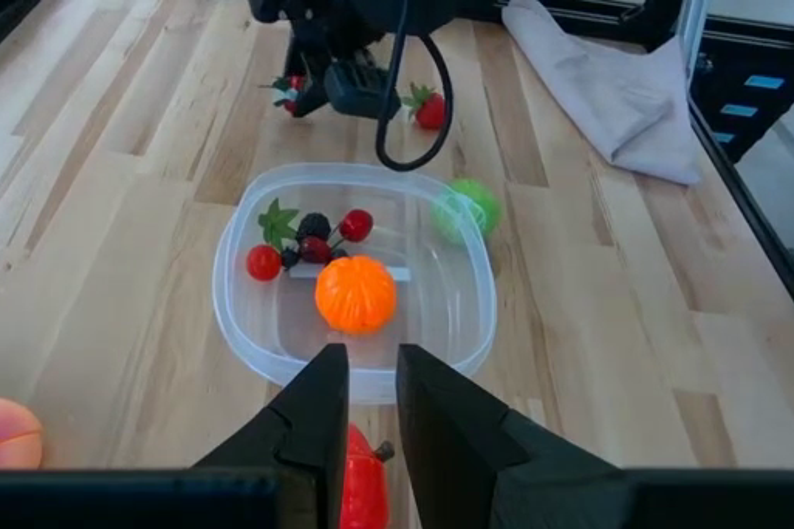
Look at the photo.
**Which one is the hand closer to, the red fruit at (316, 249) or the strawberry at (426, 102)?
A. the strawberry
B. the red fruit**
B

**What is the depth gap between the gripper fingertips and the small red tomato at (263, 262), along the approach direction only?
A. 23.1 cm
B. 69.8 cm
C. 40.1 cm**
A

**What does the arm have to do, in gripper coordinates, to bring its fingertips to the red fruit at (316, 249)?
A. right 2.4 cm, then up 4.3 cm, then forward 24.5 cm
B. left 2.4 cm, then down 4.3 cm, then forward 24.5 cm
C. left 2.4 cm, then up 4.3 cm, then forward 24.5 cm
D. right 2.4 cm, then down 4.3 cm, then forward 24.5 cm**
B

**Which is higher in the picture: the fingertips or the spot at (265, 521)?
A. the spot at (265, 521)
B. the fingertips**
B

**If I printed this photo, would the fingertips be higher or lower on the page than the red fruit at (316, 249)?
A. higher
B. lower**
B

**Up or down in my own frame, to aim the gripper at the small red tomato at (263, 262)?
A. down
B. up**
A

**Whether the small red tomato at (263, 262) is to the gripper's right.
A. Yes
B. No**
B

